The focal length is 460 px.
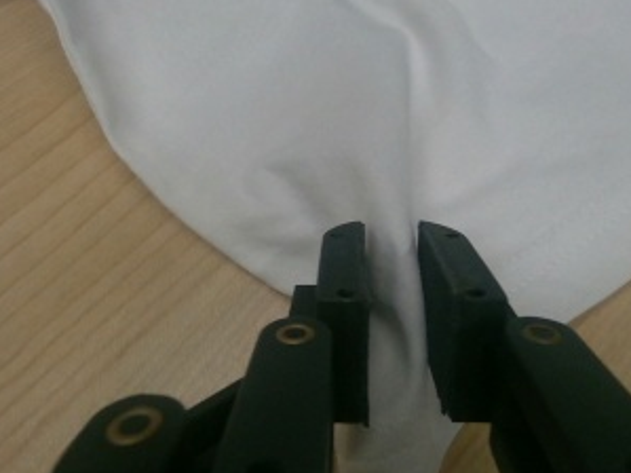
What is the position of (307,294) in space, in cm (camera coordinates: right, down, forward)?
(-0.1, 1.0, 8.2)

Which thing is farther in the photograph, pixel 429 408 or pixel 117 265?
pixel 117 265

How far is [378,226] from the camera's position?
100 millimetres

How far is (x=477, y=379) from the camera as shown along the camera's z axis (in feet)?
0.242

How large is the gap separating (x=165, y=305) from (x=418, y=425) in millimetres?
68

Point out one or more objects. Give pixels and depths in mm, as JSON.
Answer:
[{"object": "white cloth", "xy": [423, 110], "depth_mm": 118}]

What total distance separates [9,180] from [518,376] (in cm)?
14.2

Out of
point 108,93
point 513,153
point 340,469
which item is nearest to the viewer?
point 340,469

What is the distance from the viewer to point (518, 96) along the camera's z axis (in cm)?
11.9

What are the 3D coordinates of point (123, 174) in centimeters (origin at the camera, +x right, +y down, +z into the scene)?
(-5.1, -1.7, 12.6)

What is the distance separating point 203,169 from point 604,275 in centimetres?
9.5

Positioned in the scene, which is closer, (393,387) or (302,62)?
(393,387)

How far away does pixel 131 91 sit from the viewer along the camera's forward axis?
13.1 cm

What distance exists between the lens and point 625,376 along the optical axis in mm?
100

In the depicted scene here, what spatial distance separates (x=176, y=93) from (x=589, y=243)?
0.112m

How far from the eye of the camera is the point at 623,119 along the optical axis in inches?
4.41

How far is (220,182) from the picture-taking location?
11.2 centimetres

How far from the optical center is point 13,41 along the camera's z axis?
0.517ft
